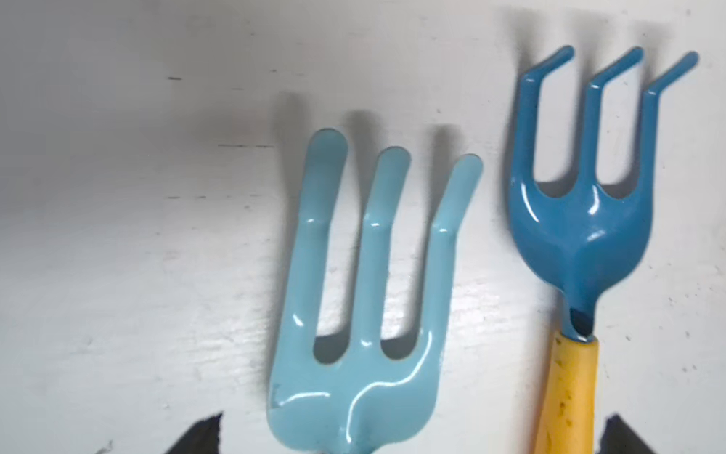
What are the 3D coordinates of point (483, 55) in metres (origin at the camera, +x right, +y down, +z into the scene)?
(0.045, -0.060, 0.172)

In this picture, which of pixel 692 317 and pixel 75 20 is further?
pixel 692 317

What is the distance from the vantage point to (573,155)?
0.632ft

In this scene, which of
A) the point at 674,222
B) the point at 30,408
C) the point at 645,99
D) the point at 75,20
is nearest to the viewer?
the point at 75,20

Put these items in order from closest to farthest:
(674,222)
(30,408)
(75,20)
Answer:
(75,20) → (30,408) → (674,222)

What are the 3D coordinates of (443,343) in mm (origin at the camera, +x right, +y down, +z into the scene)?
(33, 41, 195)

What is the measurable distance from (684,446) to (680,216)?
0.372 feet

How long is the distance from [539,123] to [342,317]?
103mm

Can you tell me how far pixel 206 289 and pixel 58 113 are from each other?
0.214ft

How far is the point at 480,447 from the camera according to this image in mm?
214

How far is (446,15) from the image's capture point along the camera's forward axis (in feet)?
0.542

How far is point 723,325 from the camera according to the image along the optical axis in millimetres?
238

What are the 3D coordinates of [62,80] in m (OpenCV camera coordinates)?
(-0.085, -0.040, 0.144)

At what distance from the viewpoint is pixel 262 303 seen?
0.575ft

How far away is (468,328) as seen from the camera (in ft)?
0.656

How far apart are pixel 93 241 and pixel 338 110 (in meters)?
0.083

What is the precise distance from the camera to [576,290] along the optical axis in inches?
7.68

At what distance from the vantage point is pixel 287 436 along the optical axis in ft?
0.592

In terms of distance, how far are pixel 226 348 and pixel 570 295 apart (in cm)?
13.1

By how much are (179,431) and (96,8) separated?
128 mm

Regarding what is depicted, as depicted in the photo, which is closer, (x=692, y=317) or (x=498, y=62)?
(x=498, y=62)

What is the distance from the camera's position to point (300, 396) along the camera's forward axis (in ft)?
0.587

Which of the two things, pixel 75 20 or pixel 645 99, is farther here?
pixel 645 99
